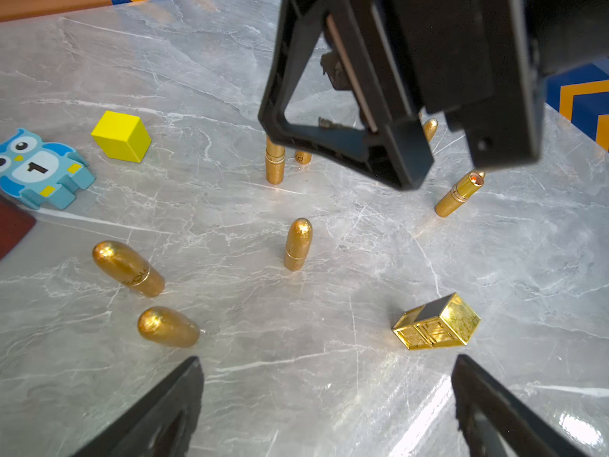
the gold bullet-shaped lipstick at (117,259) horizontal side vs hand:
left
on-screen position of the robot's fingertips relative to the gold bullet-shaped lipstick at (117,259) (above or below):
below
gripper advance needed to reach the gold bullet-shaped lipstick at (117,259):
6.2 cm
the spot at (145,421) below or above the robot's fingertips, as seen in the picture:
below
